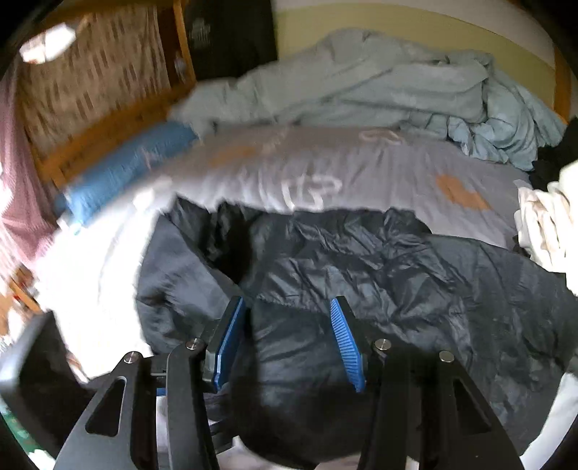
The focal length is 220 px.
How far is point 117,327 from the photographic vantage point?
227 mm

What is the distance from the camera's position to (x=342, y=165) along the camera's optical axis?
0.47m

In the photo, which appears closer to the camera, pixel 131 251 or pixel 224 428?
pixel 224 428

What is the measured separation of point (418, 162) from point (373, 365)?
1.749 feet

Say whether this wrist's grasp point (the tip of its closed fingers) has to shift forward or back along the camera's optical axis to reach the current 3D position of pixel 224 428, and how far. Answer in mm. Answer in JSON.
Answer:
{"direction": "back", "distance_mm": 38}

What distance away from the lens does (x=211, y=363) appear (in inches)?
2.58

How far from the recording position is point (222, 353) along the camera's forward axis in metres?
0.07

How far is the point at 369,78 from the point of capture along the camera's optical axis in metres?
0.48

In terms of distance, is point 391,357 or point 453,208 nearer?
point 391,357

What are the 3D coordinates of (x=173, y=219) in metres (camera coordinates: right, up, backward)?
(-0.100, 0.022, -0.176)

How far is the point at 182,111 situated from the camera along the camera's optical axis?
66.7 centimetres

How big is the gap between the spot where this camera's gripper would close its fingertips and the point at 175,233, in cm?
10.8

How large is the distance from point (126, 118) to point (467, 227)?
124.5cm

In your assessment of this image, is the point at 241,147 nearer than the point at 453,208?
No

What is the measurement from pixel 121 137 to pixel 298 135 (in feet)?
2.62

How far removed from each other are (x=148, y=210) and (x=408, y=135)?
0.74 meters

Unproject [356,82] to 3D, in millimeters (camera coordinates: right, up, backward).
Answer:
(196, 471, -498)

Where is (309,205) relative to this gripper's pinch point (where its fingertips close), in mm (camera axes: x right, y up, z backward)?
(35, 104, -253)

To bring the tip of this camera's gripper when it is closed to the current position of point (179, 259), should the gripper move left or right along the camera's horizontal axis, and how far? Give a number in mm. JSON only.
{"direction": "left", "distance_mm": 84}

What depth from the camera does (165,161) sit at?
64.1 cm

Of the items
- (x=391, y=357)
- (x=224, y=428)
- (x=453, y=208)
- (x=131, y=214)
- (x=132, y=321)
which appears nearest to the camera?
(x=391, y=357)

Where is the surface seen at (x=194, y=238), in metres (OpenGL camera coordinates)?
(-0.076, 0.004, -0.169)

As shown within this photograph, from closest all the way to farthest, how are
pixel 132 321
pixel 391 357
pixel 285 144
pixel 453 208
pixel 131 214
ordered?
pixel 391 357 → pixel 132 321 → pixel 453 208 → pixel 131 214 → pixel 285 144

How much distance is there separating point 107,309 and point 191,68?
1.27m

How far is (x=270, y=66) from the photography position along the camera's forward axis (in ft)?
2.12

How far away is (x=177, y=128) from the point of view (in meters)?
0.68

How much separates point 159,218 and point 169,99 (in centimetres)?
112.4
